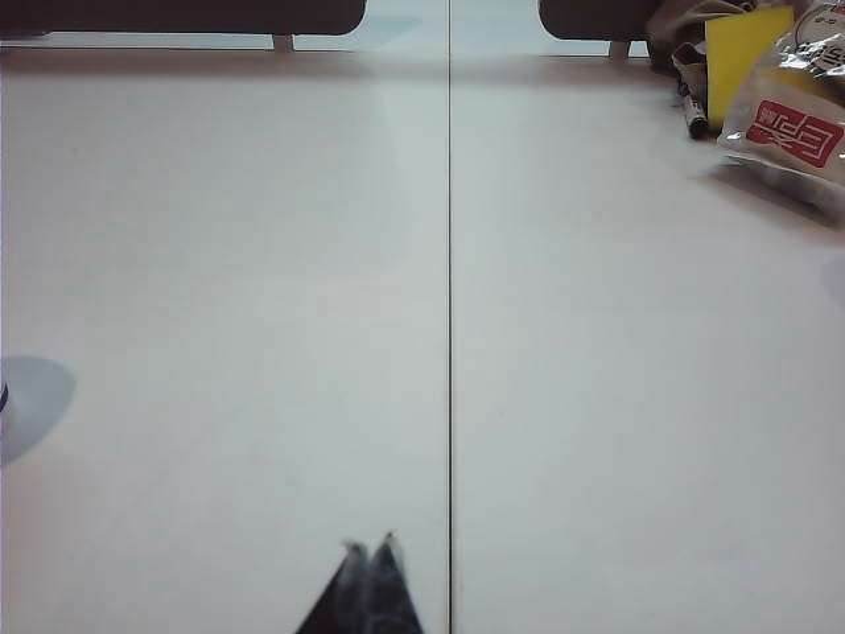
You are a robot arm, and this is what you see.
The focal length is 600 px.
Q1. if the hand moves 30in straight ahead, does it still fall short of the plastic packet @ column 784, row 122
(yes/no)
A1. no

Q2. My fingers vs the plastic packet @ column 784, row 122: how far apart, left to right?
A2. 0.249m right

